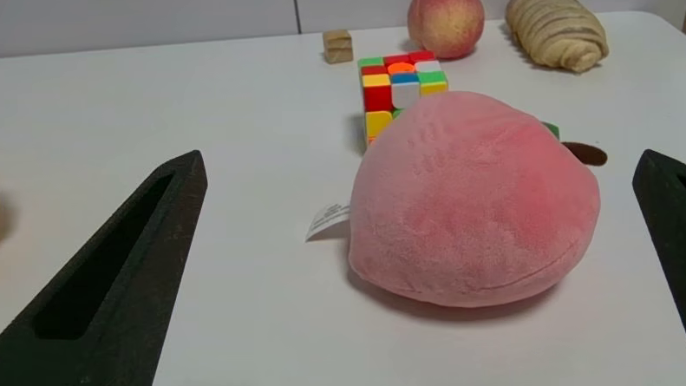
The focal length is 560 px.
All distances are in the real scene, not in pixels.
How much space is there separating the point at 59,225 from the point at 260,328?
183mm

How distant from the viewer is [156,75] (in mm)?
589

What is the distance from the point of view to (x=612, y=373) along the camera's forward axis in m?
0.232

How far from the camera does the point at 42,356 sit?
0.071 m

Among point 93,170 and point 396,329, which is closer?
point 396,329

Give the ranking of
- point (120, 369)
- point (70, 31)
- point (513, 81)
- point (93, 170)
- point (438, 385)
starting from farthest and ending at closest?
point (70, 31) > point (513, 81) > point (93, 170) > point (438, 385) > point (120, 369)

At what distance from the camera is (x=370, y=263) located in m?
0.269

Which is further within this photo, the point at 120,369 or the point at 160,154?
the point at 160,154

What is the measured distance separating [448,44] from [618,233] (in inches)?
10.86

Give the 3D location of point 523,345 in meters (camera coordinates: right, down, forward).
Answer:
(0.081, 0.069, 0.250)

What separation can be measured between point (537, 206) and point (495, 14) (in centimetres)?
46.0

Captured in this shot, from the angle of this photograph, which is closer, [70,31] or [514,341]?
[514,341]

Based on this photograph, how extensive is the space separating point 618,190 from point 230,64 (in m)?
0.402

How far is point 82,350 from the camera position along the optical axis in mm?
72

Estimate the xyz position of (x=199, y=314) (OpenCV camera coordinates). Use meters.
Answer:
(-0.073, 0.062, 0.293)

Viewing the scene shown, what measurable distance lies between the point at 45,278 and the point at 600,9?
60.1 cm

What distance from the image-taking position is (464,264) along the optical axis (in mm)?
237

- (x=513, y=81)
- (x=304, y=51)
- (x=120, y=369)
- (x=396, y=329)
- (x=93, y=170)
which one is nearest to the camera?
(x=120, y=369)

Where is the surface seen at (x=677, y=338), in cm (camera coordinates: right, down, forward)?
(14.9, 6.5, 24.2)

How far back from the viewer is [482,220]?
231 millimetres

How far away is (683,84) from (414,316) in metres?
0.343

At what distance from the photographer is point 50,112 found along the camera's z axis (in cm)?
54.3

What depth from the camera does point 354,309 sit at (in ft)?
0.928
